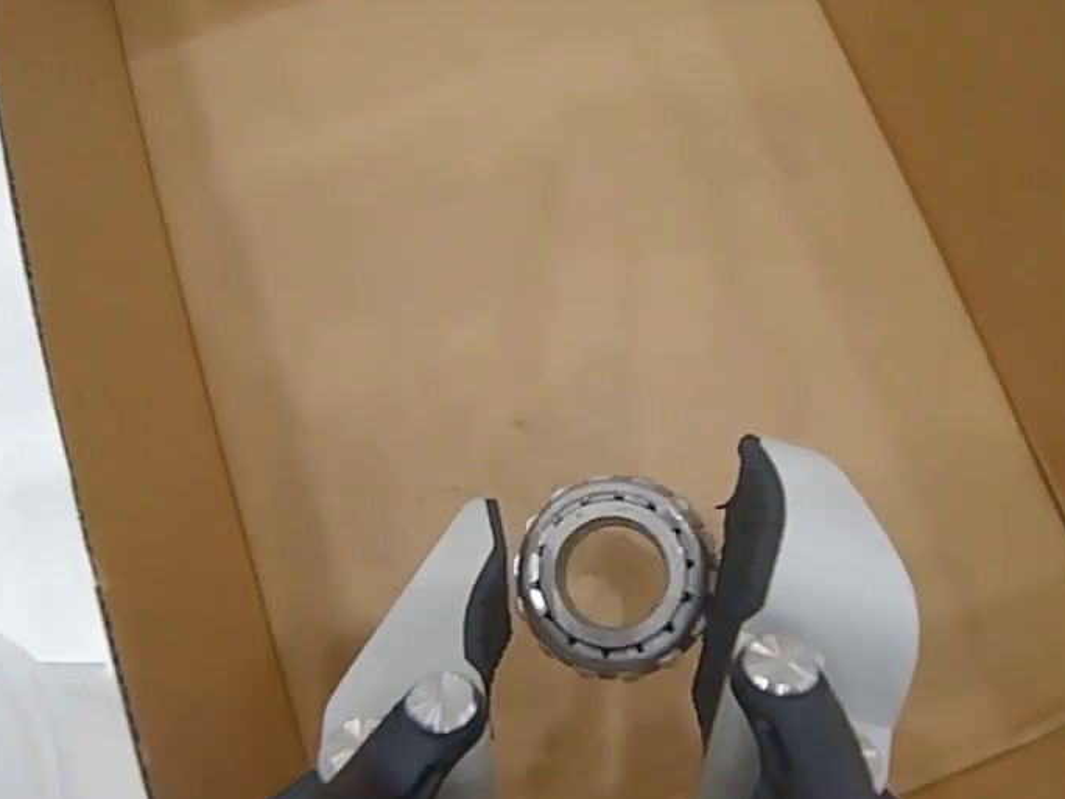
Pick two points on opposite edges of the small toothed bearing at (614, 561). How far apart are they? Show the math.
Actual size ≈ 3.2 cm
Edges: (614, 477), (614, 676)
Size in the image = 676 − 477 = 199 px
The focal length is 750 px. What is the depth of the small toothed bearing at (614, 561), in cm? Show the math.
Distance = focal length × actual size ÷ size in the image = 750 × 3.2 ÷ 199 = 12.1 cm
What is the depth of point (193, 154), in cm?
20.3
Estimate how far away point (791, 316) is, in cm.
19.1
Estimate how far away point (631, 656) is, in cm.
11.9
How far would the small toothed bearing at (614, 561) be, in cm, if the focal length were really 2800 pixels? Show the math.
Distance = focal length × actual size ÷ size in the image = 2800 × 3.2 ÷ 199 = 45.0 cm
